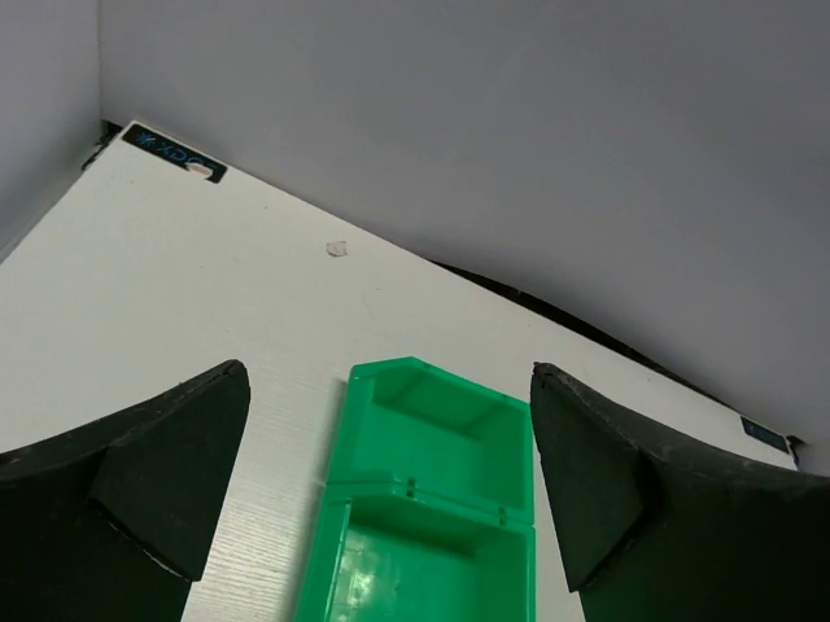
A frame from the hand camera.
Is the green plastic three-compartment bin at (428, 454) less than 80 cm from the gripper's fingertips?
yes
